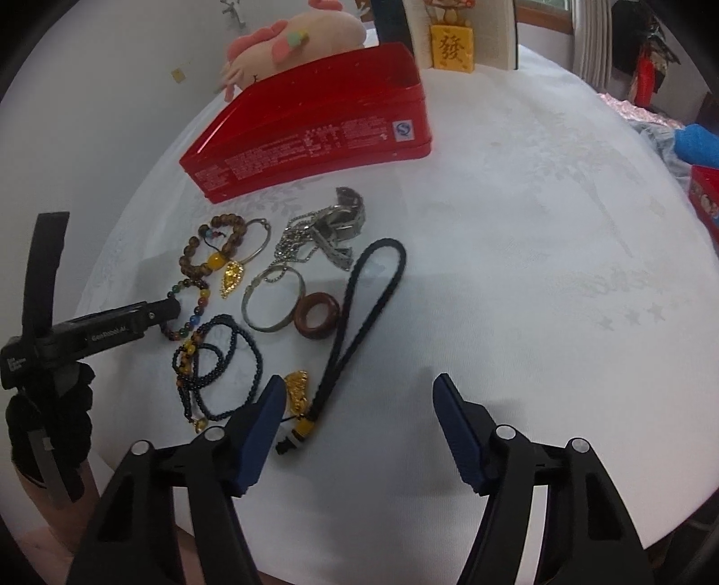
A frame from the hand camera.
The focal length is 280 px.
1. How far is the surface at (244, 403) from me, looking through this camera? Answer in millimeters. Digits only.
154
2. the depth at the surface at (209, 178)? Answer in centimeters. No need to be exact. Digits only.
23
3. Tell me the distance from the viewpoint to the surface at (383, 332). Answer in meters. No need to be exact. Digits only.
0.15
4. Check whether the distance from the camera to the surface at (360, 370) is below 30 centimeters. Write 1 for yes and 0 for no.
1
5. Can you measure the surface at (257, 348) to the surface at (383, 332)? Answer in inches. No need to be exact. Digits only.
3
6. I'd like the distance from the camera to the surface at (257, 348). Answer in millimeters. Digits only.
171
